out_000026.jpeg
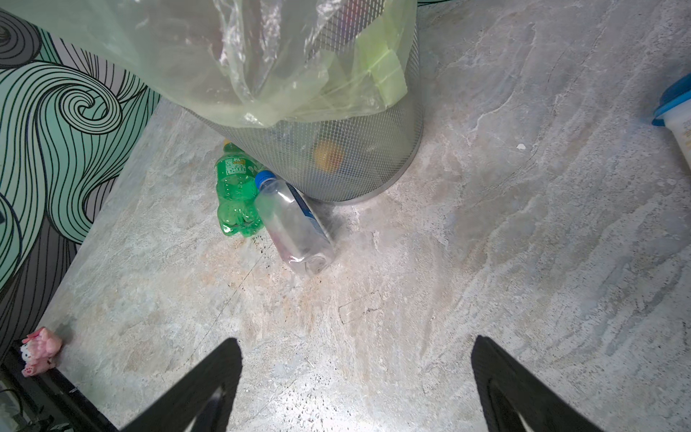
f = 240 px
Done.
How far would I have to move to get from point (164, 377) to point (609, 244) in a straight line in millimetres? 550 millimetres.
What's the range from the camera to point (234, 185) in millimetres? 344 millimetres.
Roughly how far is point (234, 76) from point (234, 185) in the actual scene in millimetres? 267 millimetres.
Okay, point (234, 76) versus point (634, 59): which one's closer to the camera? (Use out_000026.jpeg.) Point (234, 76).
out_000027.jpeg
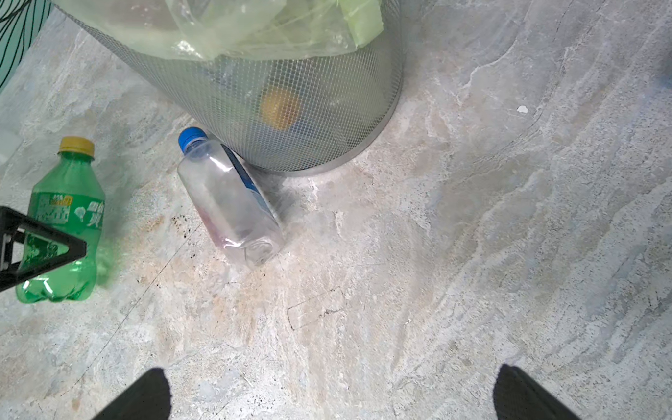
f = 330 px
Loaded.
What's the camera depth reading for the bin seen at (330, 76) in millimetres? 223 millimetres.
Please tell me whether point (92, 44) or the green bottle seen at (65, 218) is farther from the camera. Point (92, 44).
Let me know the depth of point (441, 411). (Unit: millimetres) 250 millimetres.
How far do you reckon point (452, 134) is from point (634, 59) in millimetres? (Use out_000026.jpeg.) 200 millimetres.
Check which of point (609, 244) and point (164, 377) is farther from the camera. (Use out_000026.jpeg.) Point (164, 377).
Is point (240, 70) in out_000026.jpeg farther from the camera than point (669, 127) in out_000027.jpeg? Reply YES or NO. NO.
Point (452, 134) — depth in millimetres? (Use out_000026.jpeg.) 313 millimetres.
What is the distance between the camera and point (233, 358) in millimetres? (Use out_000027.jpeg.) 303 millimetres.
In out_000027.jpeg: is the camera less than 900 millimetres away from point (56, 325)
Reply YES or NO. YES.
